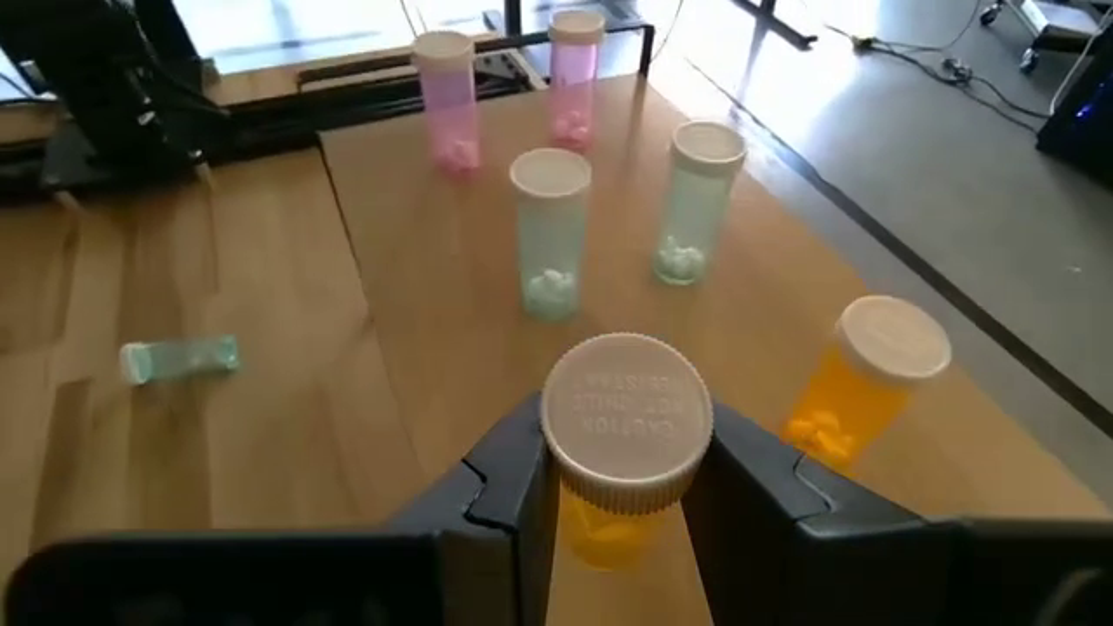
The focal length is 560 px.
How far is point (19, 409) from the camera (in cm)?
34.5
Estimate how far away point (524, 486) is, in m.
0.07
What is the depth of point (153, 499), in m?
0.31
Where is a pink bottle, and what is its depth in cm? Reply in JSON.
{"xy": [442, 46], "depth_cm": 24.1}
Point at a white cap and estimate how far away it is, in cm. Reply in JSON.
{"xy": [578, 26], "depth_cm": 26.0}
